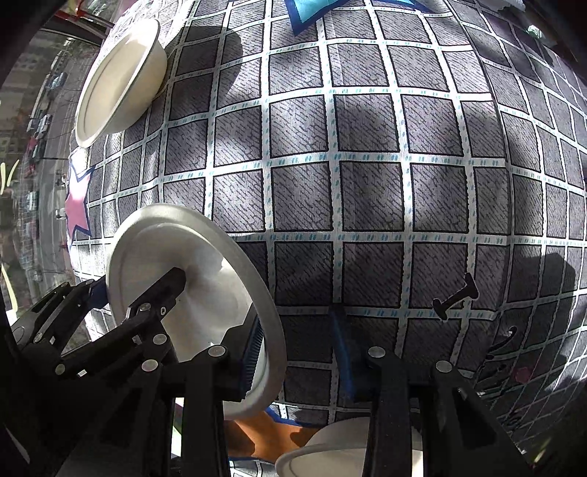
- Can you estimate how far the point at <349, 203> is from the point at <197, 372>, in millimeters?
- 105 mm
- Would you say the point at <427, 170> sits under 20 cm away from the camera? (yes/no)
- yes
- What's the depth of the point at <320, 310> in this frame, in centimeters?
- 13.1 cm
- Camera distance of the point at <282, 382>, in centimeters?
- 10.0 cm
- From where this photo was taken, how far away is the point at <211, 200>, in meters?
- 0.137 m
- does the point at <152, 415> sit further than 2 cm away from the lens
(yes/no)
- yes
